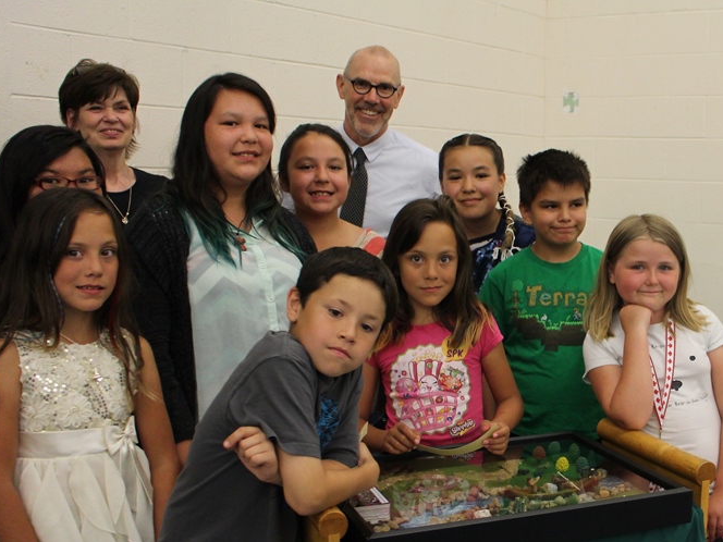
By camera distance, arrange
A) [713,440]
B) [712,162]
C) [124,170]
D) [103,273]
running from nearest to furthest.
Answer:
[103,273] < [713,440] < [124,170] < [712,162]

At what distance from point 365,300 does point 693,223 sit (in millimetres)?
3412

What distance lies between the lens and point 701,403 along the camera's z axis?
80.7 inches

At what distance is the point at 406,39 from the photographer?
391cm

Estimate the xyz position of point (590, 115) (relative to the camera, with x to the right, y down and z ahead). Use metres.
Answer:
(1.38, -0.93, 4.49)

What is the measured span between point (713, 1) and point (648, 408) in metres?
3.05

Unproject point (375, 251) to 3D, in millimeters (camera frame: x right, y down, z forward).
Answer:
(42, -59, 2324)

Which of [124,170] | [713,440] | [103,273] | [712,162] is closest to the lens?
[103,273]

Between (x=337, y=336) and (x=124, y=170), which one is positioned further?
(x=124, y=170)

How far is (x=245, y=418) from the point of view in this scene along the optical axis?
1.36 meters

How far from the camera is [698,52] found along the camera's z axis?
4.17 meters

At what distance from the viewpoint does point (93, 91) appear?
2.46 meters

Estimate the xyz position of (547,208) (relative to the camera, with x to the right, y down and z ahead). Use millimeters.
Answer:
(582, -196, 2344)

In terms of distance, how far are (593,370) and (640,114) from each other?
8.88 ft

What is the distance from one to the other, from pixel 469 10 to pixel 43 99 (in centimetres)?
244

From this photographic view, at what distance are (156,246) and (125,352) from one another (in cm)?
26

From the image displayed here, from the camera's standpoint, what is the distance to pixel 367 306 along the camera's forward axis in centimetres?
143

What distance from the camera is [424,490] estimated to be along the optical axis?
5.54 ft

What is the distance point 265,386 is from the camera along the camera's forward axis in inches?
53.6

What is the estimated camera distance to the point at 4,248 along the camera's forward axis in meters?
1.77

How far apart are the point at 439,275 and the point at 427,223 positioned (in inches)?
6.1

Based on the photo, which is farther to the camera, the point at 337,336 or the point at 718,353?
the point at 718,353
